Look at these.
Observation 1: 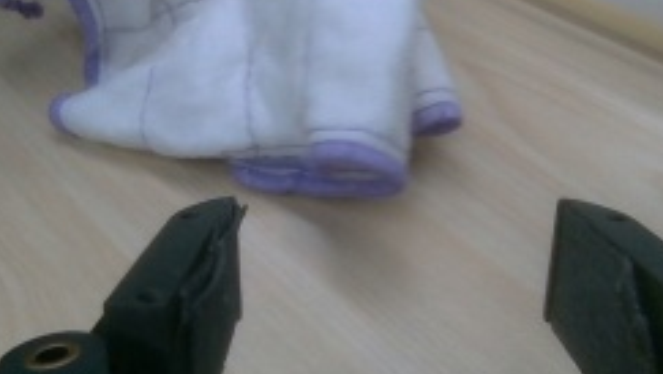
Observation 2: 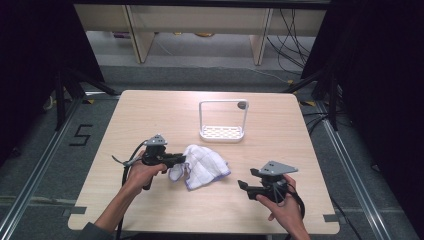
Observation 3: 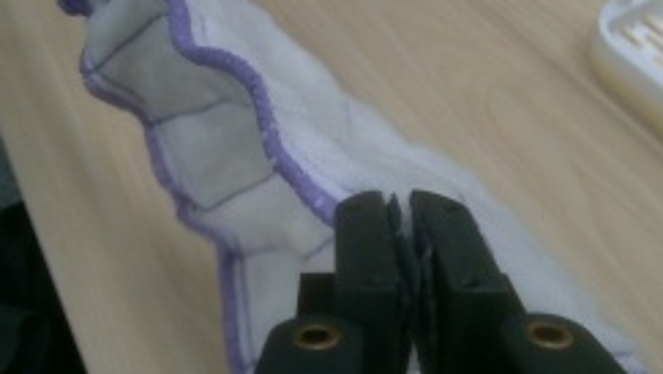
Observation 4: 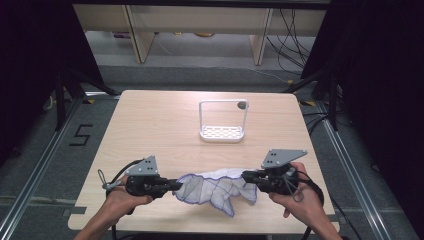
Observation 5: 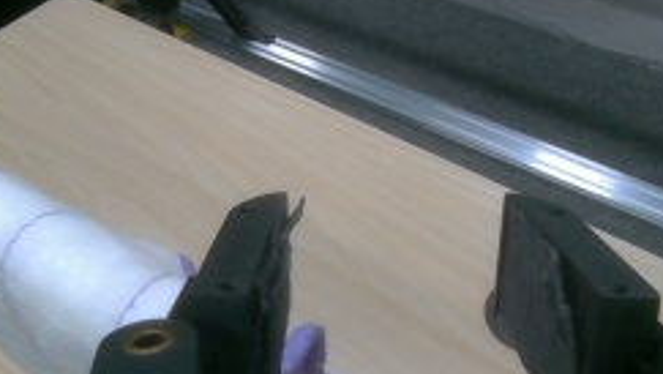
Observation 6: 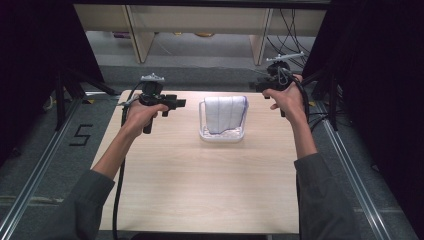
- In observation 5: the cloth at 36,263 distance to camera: 16.4 cm
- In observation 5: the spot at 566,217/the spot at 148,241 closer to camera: the spot at 566,217
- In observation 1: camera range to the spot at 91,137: 23.4 cm
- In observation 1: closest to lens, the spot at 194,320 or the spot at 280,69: the spot at 194,320
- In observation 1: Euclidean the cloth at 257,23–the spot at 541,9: 13.4 cm
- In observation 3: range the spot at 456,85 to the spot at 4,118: 26.6 cm
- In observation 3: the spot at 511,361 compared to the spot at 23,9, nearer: the spot at 511,361
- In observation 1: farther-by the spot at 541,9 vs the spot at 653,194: 6.5 cm
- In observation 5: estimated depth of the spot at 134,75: 52.5 cm
